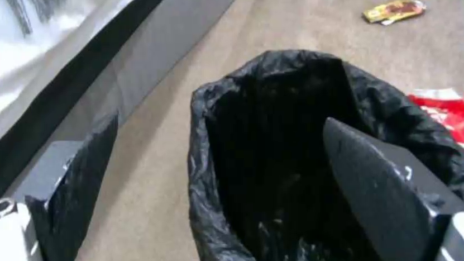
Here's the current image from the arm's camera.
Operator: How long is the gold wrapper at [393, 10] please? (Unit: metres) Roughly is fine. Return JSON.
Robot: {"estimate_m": 0.18}
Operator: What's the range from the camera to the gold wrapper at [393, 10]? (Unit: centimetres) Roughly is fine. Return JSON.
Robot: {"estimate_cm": 89}
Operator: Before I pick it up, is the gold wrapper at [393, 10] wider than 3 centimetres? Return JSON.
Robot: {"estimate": true}
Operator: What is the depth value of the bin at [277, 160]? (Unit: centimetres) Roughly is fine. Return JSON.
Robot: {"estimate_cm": 42}
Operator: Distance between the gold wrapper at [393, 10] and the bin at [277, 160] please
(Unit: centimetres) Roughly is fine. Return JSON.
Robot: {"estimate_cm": 77}
